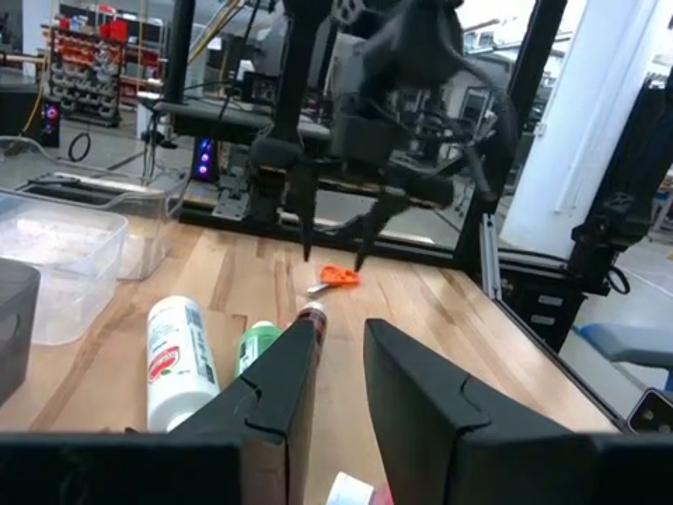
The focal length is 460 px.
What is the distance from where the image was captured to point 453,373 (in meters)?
0.078

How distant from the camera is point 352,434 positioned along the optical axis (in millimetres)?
351

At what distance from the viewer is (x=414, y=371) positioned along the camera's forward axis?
0.078m

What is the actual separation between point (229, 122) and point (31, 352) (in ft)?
2.766

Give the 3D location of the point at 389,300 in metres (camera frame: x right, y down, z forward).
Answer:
(0.069, 0.065, 0.619)

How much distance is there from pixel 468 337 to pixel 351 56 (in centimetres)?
35.9

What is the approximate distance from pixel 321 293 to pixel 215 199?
13.89 inches

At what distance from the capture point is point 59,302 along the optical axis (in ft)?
1.132

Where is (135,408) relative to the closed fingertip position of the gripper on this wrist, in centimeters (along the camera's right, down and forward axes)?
(-14.7, 9.3, 20.5)

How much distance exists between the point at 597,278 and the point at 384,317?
21.14 inches

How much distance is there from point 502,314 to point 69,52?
4.638 meters

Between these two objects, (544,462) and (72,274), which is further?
(72,274)

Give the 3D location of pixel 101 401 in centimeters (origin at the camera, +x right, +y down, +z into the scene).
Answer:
(-17.1, 10.9, 31.4)

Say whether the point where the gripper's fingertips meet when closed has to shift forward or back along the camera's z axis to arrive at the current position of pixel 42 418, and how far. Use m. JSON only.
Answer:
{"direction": "forward", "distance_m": 0.176}

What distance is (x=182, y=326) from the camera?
34.3 centimetres

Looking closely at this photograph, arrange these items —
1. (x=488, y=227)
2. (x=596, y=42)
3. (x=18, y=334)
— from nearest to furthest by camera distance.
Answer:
(x=18, y=334) → (x=488, y=227) → (x=596, y=42)

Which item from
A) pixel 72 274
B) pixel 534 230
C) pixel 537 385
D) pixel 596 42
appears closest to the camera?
pixel 72 274

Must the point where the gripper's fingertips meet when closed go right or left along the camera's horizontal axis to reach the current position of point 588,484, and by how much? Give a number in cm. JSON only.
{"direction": "right", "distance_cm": 2.0}

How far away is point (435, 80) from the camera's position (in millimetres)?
367

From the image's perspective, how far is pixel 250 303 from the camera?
1.684 ft

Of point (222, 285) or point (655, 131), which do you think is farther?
point (655, 131)

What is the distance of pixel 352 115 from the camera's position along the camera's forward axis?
1.243 feet

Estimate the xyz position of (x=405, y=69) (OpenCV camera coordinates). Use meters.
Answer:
(0.054, -0.144, 0.363)

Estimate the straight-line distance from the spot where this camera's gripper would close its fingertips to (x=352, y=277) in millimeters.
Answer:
551

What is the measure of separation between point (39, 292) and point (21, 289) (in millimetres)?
50

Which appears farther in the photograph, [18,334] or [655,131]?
[655,131]

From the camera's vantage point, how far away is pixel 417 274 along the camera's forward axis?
74.5 centimetres
